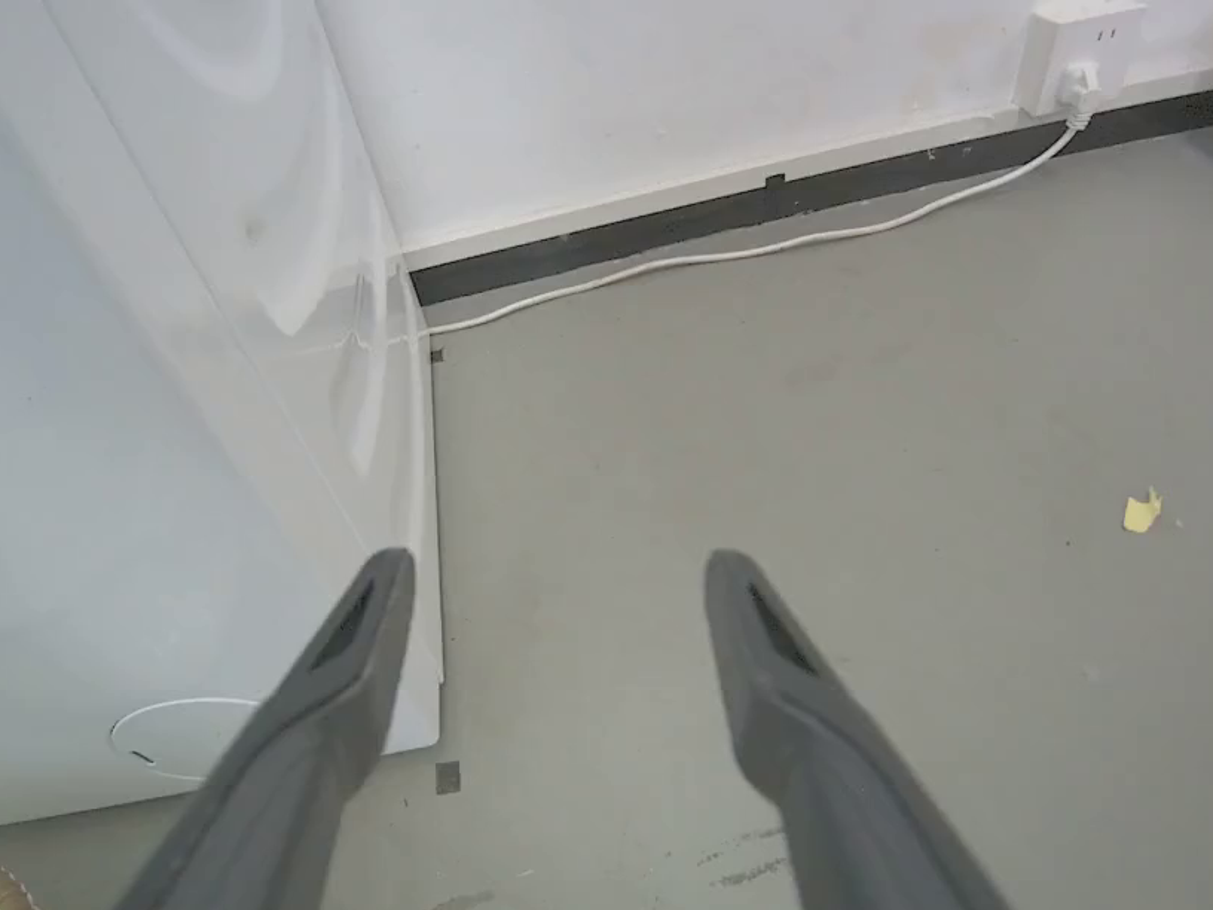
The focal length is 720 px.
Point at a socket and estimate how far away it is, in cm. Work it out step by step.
Position in the image: (1087, 42)
Edges: (1024, 48), (1129, 65)
Apparent span = √((1129 − 1024)² + (65 − 48)²) = 106 px
True span ≈ 10.5 cm
Distance = focal length × true span / apparent span = 720 × 10.5 / 106 = 71.3 cm
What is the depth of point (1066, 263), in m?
0.66
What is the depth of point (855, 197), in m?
0.76
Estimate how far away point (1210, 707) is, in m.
0.41
